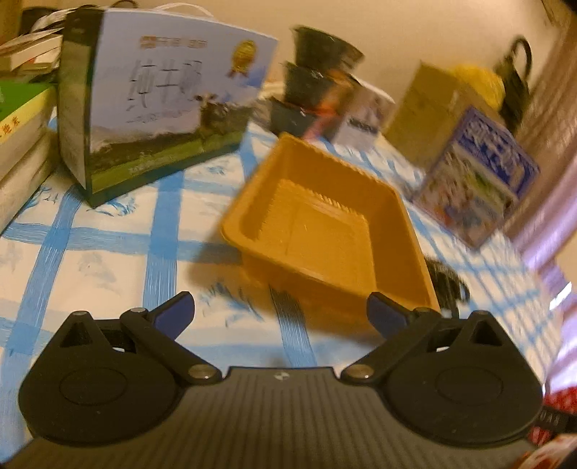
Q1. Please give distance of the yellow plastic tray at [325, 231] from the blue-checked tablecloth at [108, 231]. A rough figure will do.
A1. 0.26 metres

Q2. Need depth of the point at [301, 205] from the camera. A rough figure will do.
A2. 0.38 metres

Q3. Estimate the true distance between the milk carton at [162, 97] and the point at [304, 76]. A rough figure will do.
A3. 0.35 metres

